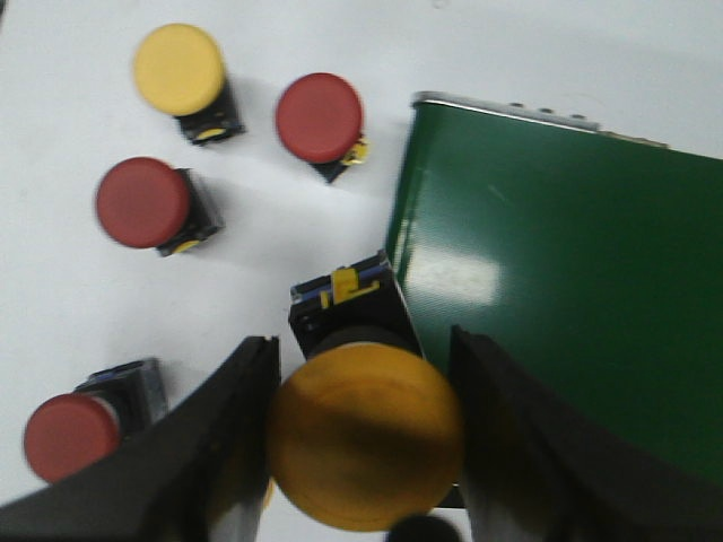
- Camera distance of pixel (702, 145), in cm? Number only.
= 31.6
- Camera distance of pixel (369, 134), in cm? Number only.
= 31.1
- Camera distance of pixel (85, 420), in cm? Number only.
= 22.9
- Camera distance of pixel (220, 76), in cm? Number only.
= 23.7
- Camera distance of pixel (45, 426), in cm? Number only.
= 22.9
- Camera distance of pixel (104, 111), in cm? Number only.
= 30.7
